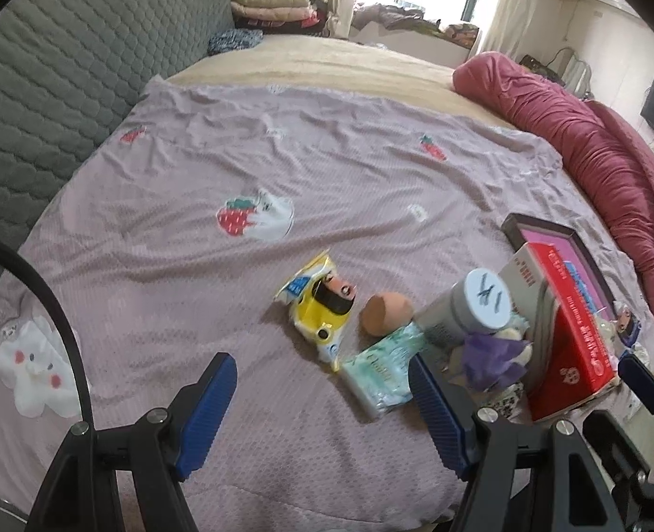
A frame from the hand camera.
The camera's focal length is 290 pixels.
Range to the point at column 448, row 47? 218 cm
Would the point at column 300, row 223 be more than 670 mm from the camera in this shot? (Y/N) N
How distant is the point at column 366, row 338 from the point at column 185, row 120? 49 cm
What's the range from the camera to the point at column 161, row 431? 6 cm
